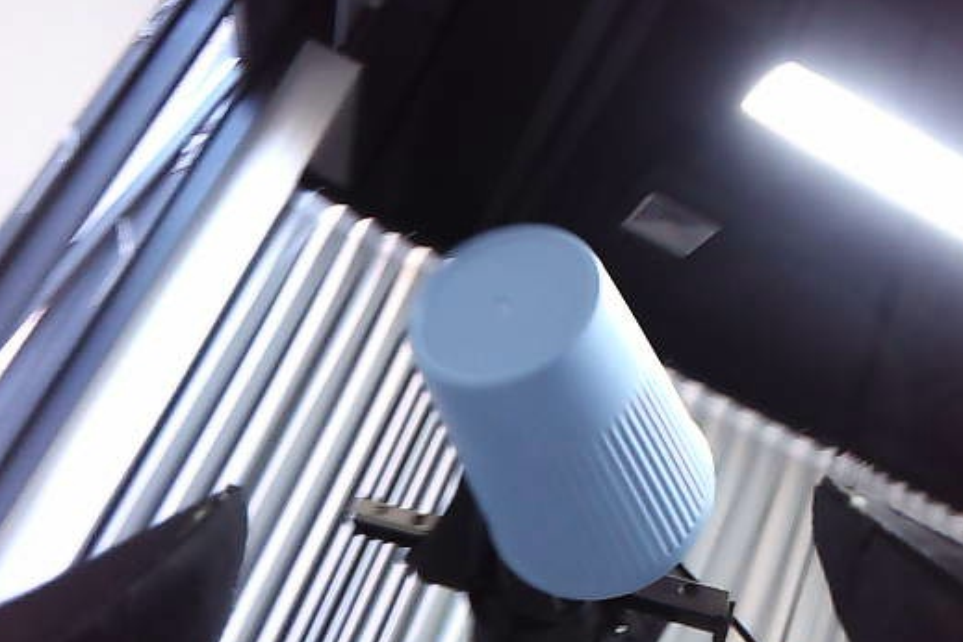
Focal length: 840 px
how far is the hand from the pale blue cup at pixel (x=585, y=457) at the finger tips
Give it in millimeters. 114mm
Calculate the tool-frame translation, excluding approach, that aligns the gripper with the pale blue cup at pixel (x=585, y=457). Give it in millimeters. right 16mm, down 47mm
